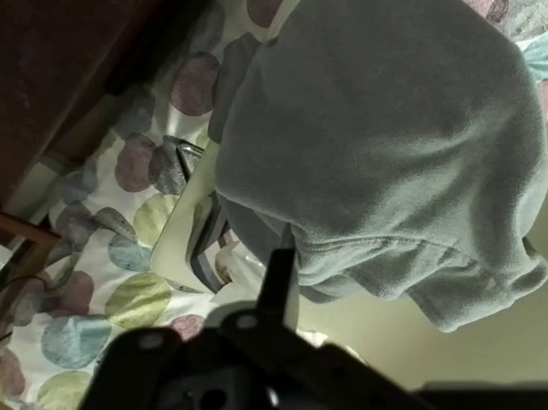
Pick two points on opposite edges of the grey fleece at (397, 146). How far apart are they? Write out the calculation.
Physical size ≈ 21.0 cm
Endpoints: (220, 143), (546, 150)
Size in the image = √((546 - 220)² + (150 - 143)²) = 326 px
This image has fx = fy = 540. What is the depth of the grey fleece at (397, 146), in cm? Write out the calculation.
Distance from the camera = focal length × physical size / size in the image = 540 × 21.0 / 326 = 34.8 cm
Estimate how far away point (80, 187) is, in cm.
121.0
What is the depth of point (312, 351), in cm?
9.7
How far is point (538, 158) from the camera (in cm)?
32.7
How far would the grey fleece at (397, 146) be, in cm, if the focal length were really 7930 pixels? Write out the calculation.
Distance from the camera = focal length × physical size / size in the image = 7930 × 21.0 / 326 = 510.8 cm
